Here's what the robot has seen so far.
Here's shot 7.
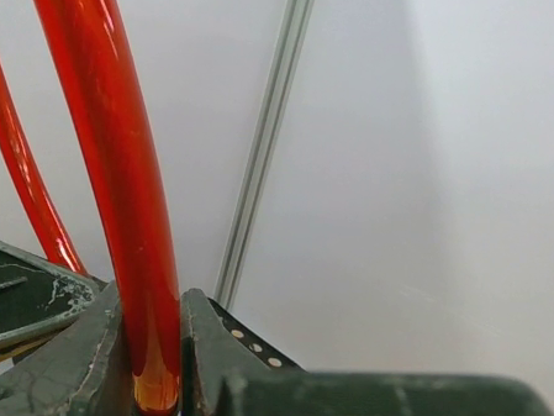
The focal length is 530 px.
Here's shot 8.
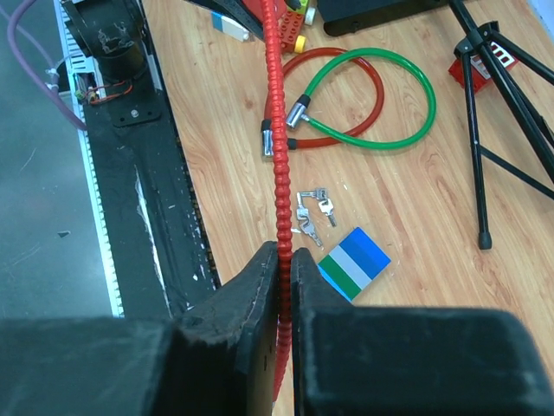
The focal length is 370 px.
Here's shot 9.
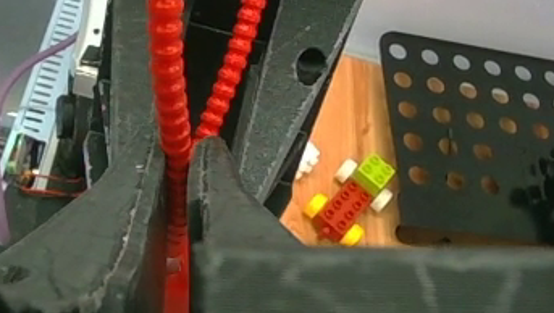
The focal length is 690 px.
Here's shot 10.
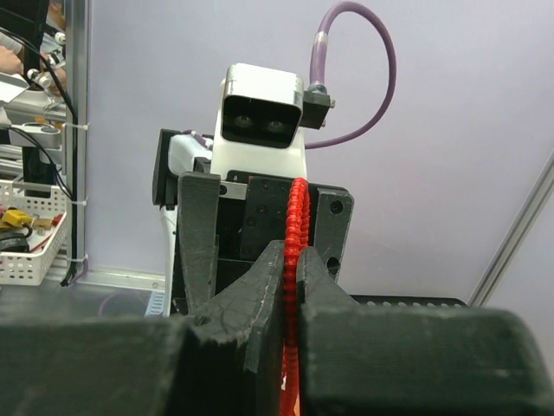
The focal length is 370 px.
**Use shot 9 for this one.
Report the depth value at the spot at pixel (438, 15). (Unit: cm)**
Around 92.4 centimeters.

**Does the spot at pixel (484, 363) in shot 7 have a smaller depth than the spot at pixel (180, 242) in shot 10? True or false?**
False.

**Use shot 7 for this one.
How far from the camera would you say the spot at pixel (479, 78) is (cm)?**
Around 74.9 centimeters.

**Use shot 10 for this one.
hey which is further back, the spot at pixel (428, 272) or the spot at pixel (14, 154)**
The spot at pixel (14, 154).

